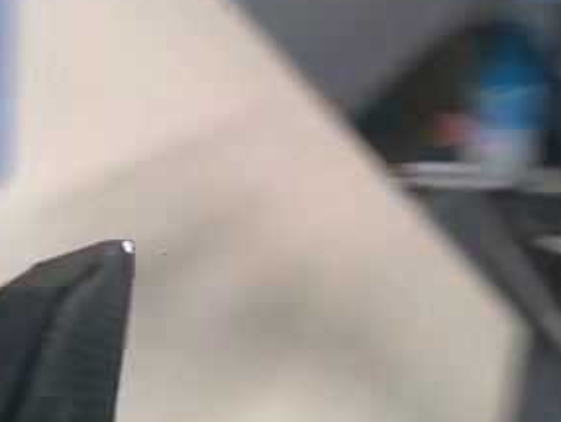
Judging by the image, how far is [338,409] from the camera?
0.367 metres

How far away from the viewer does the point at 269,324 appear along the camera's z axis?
14.56 inches

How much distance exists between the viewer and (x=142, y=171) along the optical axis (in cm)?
37.1

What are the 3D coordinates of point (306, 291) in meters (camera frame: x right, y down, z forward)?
(0.014, 0.043, 0.415)

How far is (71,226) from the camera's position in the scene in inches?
11.96

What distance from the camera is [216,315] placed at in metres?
0.342

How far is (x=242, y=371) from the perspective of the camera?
0.330m

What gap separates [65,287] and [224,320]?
265 millimetres

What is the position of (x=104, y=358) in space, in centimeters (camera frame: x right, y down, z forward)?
(-2.0, 1.7, 8.9)

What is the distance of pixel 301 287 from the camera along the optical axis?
0.412m

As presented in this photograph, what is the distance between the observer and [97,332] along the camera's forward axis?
8.6 cm

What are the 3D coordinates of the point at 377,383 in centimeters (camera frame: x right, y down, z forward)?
(5.1, 9.1, 41.0)

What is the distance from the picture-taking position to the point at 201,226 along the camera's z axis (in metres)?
0.378
